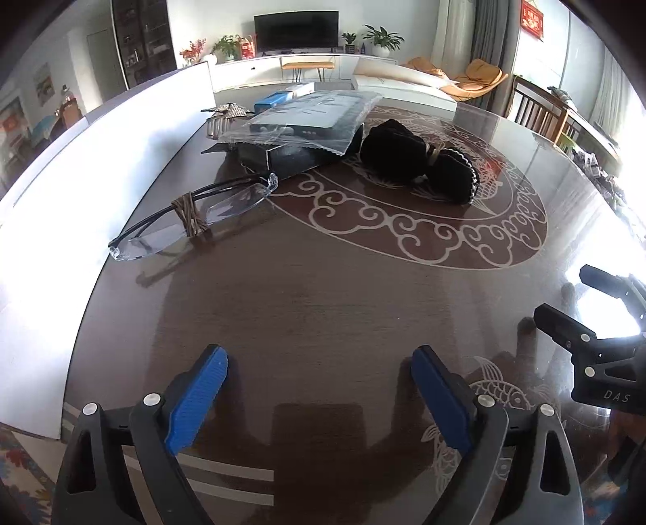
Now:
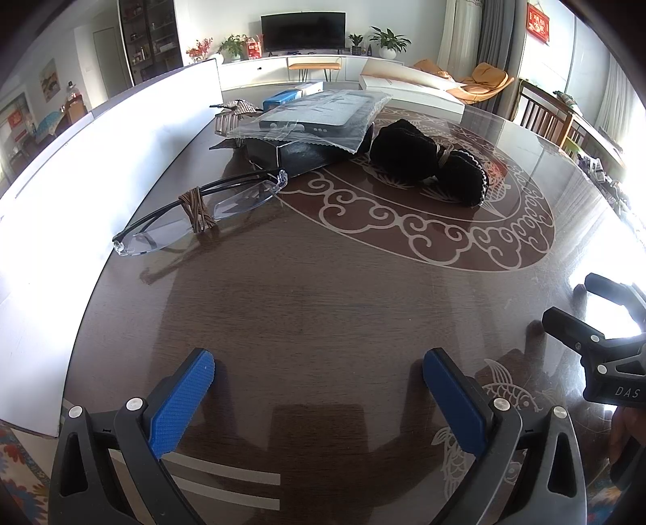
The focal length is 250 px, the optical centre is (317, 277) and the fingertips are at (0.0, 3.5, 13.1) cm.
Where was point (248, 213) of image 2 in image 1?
[240, 216]
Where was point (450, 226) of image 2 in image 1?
[440, 225]
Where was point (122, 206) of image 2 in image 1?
[117, 212]
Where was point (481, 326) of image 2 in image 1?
[470, 324]
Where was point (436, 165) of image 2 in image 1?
[425, 164]
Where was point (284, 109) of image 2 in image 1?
[274, 112]
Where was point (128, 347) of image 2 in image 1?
[126, 350]
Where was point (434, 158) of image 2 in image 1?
[424, 158]
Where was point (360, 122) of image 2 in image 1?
[349, 124]
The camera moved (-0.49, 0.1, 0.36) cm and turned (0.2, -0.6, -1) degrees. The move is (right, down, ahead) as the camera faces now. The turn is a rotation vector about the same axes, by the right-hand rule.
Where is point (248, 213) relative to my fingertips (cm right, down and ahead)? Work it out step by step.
In image 1: (240, 216)
Lens distortion: small
Without the rotation = (240, 216) rotated by (-0.2, 0.6, 1) degrees = (244, 216)
Disparity in x = 244 - 248 = -4 px, too small to triangulate
Depth ≈ 17.6 cm
Right of the camera ≈ -5.1 cm
Down from the camera ≈ -4.8 cm
Offset = (right, down, depth) - fingertips = (-5.1, -4.8, 17.6) - (0.0, 3.5, 13.1) = (-5.1, -8.3, 4.5) cm
Between the fingers? no
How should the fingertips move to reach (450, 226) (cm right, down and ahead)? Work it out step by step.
In image 1: (440, 225)
Lens distortion: too large to triangulate
Depth ≈ 17.0 cm
Right of the camera ≈ 10.3 cm
Down from the camera ≈ -4.0 cm
Offset = (right, down, depth) - fingertips = (10.3, -4.0, 17.0) - (0.0, 3.5, 13.1) = (10.3, -7.5, 3.9) cm
Between the fingers? no
